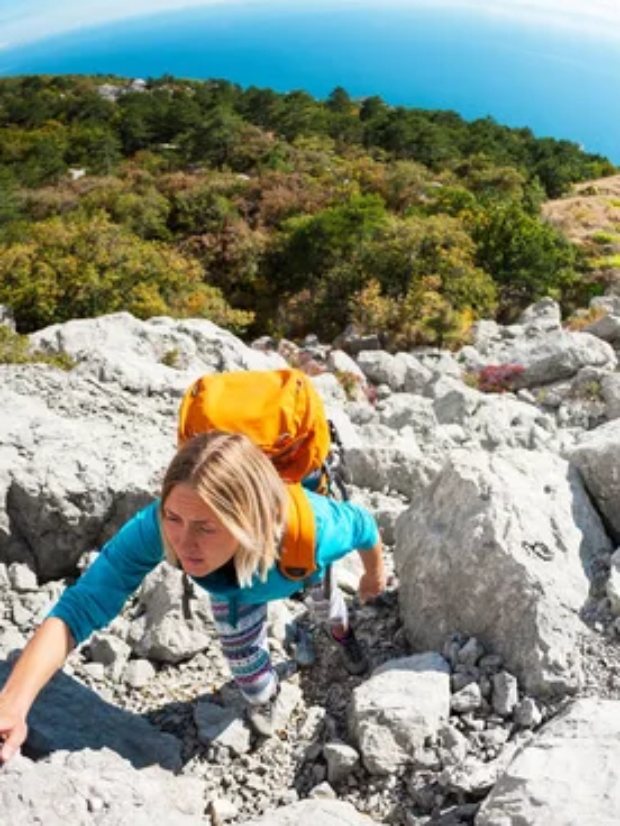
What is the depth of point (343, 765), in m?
3.50
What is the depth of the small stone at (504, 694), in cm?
359.4
